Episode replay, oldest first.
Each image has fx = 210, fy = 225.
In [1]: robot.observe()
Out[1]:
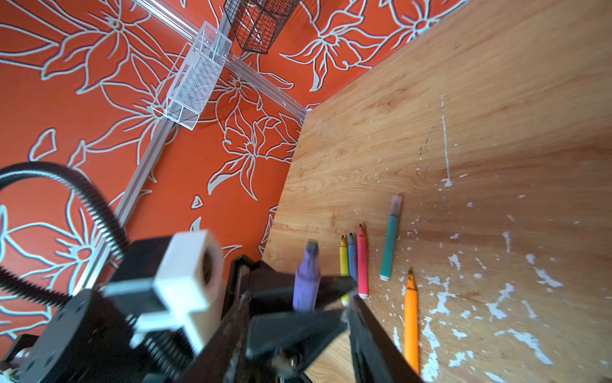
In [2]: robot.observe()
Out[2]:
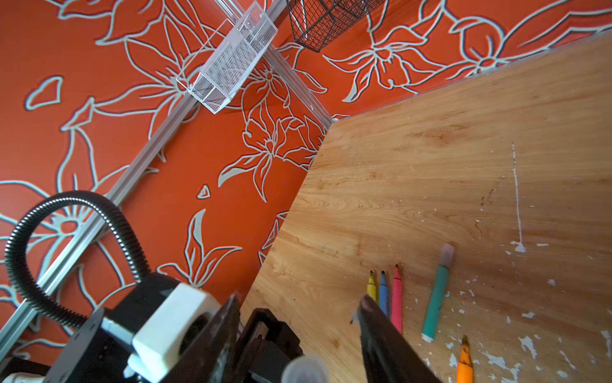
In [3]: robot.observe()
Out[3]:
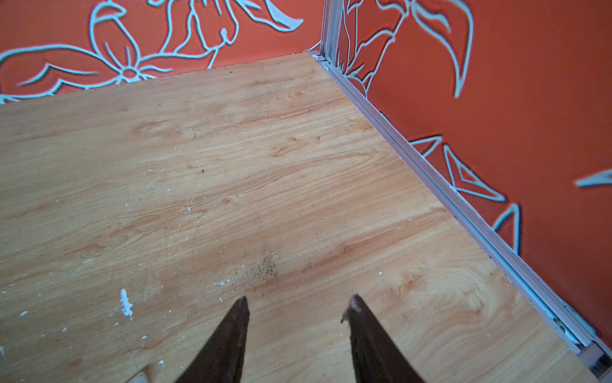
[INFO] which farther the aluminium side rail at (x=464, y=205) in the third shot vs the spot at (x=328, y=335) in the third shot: the aluminium side rail at (x=464, y=205) in the third shot
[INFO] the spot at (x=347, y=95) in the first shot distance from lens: 26.6 inches
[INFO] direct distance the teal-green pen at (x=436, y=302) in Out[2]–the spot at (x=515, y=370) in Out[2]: 3.5 inches
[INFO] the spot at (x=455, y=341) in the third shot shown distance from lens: 7.7 inches
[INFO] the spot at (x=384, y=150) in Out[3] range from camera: 13.2 inches
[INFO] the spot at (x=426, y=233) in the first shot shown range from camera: 12.6 inches
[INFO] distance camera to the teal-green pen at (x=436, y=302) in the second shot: 12.1 inches
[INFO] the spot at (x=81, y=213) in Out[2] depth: 18.8 inches
